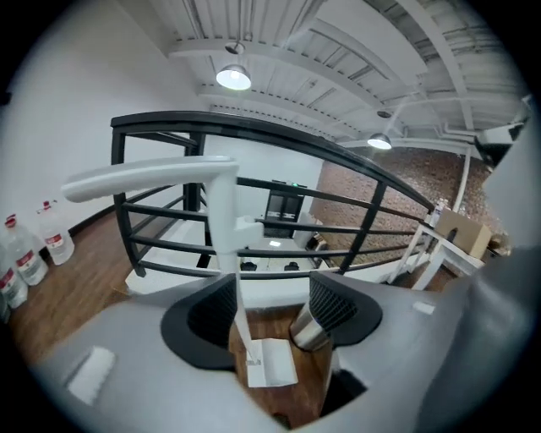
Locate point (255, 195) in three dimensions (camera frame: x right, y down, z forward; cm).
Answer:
(-76.6, -77.3, 611.6)

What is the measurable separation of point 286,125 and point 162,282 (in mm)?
6375

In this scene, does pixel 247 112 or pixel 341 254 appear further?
pixel 247 112

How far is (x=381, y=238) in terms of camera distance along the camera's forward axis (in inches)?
118.87

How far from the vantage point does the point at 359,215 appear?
391.6 cm

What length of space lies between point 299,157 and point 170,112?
6122 mm

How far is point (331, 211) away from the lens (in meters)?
5.36

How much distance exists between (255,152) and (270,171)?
42.02 inches

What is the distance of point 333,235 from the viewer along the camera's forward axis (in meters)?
5.04

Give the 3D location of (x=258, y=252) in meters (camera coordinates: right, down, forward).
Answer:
(-0.069, 0.211, 0.642)

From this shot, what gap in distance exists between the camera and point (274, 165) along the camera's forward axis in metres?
5.72

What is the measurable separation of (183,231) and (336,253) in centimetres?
142.5

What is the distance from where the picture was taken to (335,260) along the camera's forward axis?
461.2cm

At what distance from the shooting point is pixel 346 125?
383.7 cm

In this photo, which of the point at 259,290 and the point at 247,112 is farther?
the point at 247,112

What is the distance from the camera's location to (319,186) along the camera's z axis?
21.272 feet

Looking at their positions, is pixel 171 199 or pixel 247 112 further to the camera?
pixel 247 112
